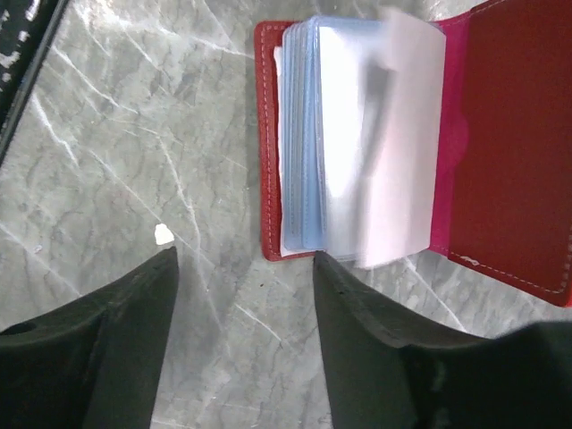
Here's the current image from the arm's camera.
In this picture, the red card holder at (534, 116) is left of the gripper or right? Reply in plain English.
I'd say right.

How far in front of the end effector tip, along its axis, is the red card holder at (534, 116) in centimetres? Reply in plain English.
Approximately 2.6 cm.

